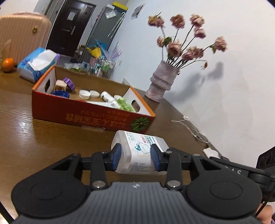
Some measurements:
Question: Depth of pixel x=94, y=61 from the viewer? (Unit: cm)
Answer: 240.0

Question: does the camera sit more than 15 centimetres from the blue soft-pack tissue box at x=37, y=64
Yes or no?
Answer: yes

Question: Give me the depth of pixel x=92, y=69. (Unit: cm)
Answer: 230.5

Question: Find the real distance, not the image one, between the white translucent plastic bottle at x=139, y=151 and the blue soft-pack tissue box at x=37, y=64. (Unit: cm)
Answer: 44.3

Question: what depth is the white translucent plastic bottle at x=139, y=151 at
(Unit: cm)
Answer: 14.2

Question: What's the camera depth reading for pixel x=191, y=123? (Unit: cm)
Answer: 75.4

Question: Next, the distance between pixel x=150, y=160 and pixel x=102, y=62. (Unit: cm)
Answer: 206.7

